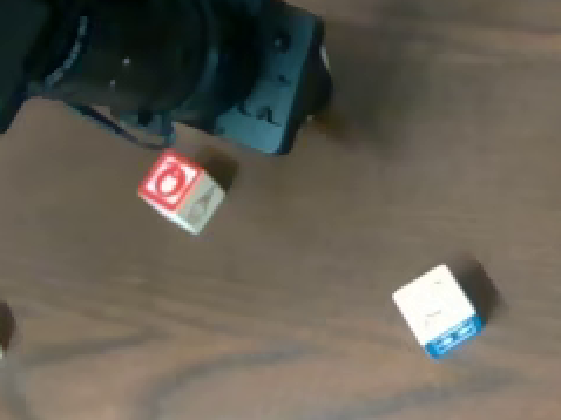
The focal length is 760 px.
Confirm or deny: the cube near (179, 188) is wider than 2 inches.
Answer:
No.
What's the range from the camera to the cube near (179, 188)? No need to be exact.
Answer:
Close to 16 inches.
